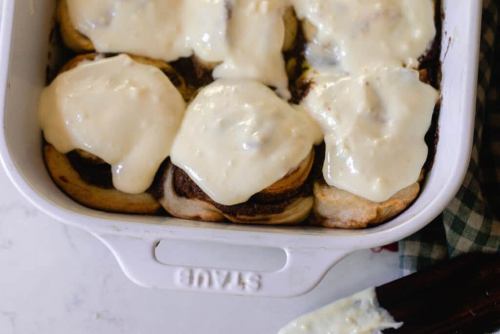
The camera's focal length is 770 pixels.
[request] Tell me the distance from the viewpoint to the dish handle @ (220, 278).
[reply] Roughly 37.7 centimetres
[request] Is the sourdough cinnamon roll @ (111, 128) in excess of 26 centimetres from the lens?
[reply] Yes
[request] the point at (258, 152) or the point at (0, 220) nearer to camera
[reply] The point at (258, 152)
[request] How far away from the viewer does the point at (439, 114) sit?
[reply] Roughly 39.8 centimetres
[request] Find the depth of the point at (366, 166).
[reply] Roughly 38.5 centimetres
